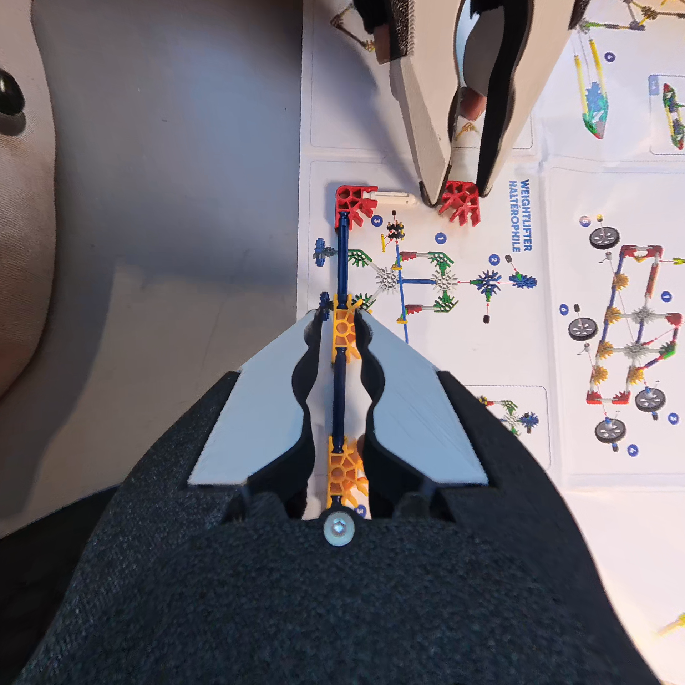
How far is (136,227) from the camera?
15.8cm

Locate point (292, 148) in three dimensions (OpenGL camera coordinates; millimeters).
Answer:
(-29, 113, -167)

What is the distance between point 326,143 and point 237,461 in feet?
0.579

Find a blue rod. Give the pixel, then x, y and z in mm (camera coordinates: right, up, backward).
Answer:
[341,255], at (0, 48, -158)

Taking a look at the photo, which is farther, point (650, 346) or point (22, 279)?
point (650, 346)

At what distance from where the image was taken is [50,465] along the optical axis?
0.146 m

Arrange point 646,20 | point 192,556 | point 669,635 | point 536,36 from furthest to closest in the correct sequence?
point 646,20, point 669,635, point 536,36, point 192,556

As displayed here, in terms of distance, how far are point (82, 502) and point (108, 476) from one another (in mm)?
13

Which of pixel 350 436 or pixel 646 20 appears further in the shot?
pixel 646 20

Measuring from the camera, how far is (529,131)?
0.574ft

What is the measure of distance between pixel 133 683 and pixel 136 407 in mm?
140

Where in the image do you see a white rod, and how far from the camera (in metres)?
(392, 197), 0.166 metres

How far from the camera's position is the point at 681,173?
0.581 feet

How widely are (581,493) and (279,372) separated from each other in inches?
7.11

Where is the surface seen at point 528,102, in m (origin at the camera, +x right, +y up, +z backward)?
(0.085, 0.109, -0.131)

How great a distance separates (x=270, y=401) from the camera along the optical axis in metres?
0.083

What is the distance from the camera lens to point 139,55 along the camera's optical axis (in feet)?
0.543

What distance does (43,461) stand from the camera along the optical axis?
14.5cm

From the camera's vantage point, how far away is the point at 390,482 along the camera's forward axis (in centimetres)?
7.2

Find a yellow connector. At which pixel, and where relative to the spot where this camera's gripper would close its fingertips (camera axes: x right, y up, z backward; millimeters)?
(343, 331), offset (0, -9, -4)
